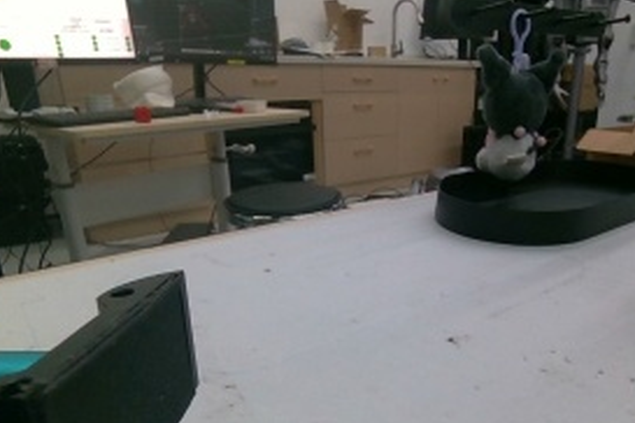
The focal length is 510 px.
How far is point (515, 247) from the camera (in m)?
0.416
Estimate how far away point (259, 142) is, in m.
2.646
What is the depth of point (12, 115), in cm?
143.1
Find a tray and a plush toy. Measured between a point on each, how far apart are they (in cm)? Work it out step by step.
Tray: pixel (566, 191), depth ≈ 59.7 cm
Plush toy: pixel (519, 87), depth ≈ 47.9 cm
Offset in the image plane ≈ 11.9 cm
Depth offset = 59.7 - 47.9 = 11.8 cm
Distance = √(offset in the image plane² + depth offset²) = √(11.9² + 11.8²) = 16.8 cm
